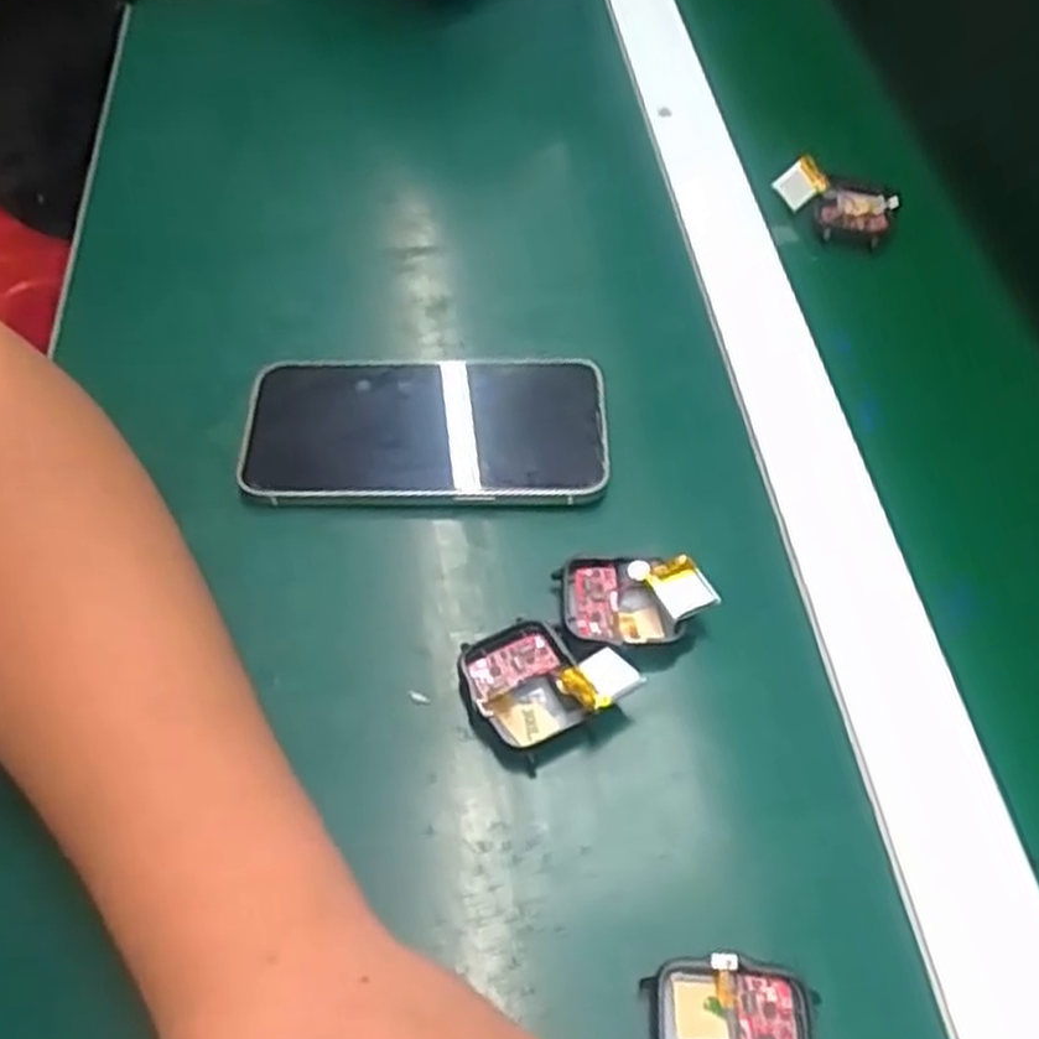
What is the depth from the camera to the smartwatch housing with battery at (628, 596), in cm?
34.6
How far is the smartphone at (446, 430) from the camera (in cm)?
40.0
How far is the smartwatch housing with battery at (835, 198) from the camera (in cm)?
47.7
